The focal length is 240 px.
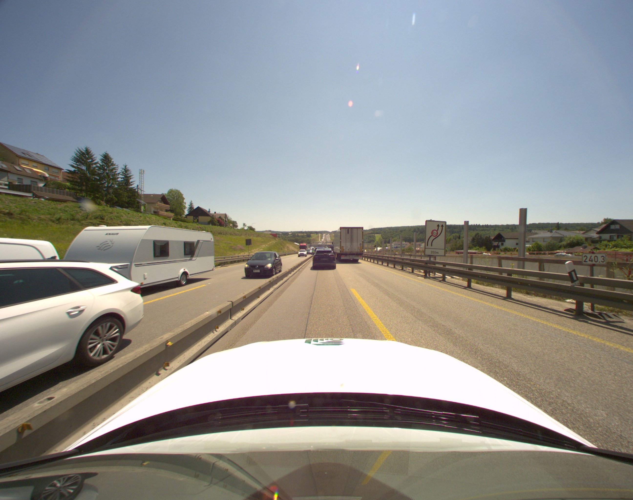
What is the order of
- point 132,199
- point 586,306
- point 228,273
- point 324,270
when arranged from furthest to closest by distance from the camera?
point 132,199
point 324,270
point 228,273
point 586,306

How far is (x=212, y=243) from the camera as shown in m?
13.2

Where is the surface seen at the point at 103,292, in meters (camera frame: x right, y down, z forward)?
(-3.03, 0.61, 3.31)

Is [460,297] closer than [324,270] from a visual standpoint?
Yes

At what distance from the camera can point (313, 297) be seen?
24.5ft

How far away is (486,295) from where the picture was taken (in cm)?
778

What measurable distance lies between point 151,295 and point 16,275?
185cm

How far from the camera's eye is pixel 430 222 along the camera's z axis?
531 inches

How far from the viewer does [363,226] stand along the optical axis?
85.4 feet

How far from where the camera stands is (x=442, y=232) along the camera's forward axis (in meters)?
13.6

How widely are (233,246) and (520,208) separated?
55.3 metres

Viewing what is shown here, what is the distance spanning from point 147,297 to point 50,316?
1.42 m

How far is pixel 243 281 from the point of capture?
38.8 ft

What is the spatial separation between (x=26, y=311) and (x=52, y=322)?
264 mm

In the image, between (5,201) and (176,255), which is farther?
(5,201)

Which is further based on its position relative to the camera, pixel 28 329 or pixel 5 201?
pixel 5 201

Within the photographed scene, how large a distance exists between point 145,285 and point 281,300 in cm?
366

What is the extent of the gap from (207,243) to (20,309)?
10961 millimetres

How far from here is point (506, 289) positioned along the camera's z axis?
8.74 metres

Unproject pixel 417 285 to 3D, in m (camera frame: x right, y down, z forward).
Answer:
(3.99, 1.51, 9.74)

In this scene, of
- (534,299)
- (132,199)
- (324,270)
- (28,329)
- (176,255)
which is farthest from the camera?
(132,199)

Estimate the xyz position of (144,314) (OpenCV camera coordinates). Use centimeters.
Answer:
(-298, 110, 400)

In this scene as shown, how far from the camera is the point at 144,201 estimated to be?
6903 cm
